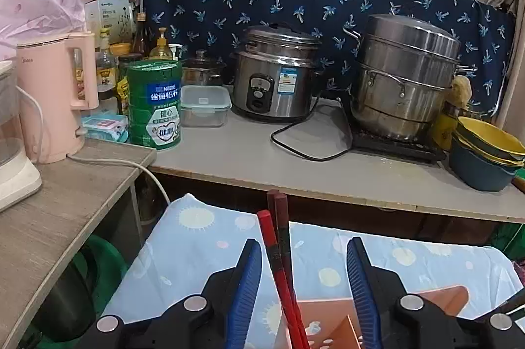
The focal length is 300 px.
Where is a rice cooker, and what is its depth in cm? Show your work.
Pixel: (275, 74)
Endpoints: (235, 71), (313, 78)
Apparent span = sqrt((313 - 235)^2 + (78 - 71)^2) = 78 px
Actual span ≈ 22.4 cm
Distance = focal length * actual span / apparent span = 300 * 22.4 / 78 = 86.2 cm
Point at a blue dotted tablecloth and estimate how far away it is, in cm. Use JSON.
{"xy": [184, 280], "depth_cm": 36.4}
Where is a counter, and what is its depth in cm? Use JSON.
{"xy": [342, 177], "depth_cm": 66.6}
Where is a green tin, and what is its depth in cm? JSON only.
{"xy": [154, 103], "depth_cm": 56.9}
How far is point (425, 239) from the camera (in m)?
0.835
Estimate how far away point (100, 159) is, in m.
0.492
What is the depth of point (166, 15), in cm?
97.8
